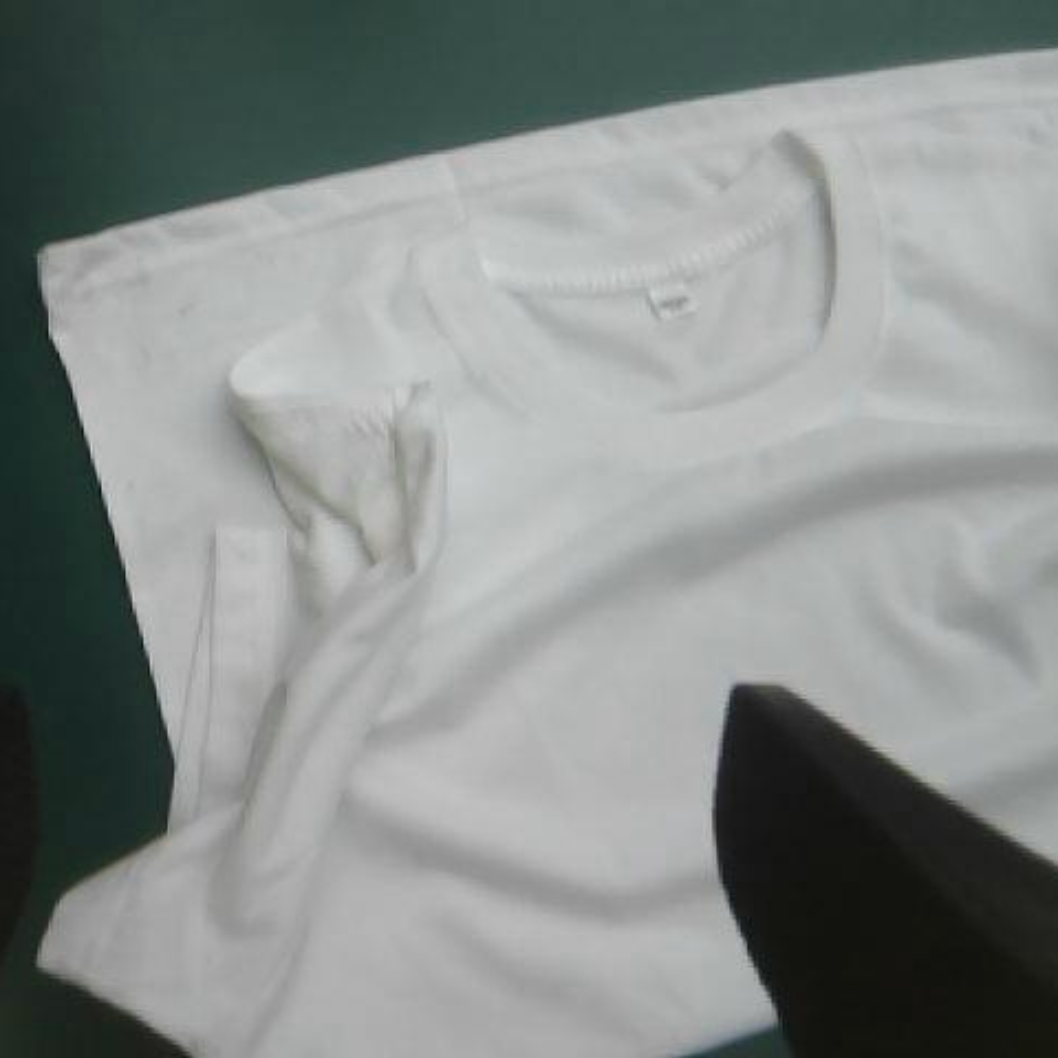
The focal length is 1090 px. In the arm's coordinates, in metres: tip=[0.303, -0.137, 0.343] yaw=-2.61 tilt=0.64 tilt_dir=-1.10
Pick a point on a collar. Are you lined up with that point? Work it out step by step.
Collar: at (673, 435)
Spot straight below the gripper: (350, 775)
Error right in the image ~ 0.124 m
Error up in the image ~ 0.120 m
Image right, in the arm's axes = (cos(yaw), sin(yaw)) = (cos(-2.61), sin(-2.61)) = (-0.862, -0.507)
Image up, in the arm's axes = (-sin(yaw), cos(yaw)) = (0.507, -0.862)
Move = error right * image right + error up * image up = 0.124 * (-0.862, -0.507) + 0.120 * (0.507, -0.862) = (-0.046, -0.166) m
Goal = tip + move = (0.303, -0.137) + (-0.046, -0.166) = (0.257, -0.303) m
Distance to move = sqrt((-0.046)**2 + (-0.166)**2) = 0.172 m
Lined up (within 0.02 m)? 0.172 >= 0.02, so no
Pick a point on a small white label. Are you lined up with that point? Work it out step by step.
Small white label: at (671, 298)
Spot straight below the gripper: (350, 775)
Error right in the image ~ 0.129 m
Error up in the image ~ 0.177 m
Image right, in the arm's axes = (cos(yaw), sin(yaw)) = (cos(-2.61), sin(-2.61)) = (-0.862, -0.507)
Image up, in the arm's axes = (-sin(yaw), cos(yaw)) = (0.507, -0.862)
Move = error right * image right + error up * image up = 0.129 * (-0.862, -0.507) + 0.177 * (0.507, -0.862) = (-0.021, -0.218) m
Goal = tip + move = (0.303, -0.137) + (-0.021, -0.218) = (0.282, -0.355) m
Distance to move = sqrt((-0.021)**2 + (-0.218)**2) = 0.219 m
Lined up (within 0.02 m)? 0.219 >= 0.02, so no
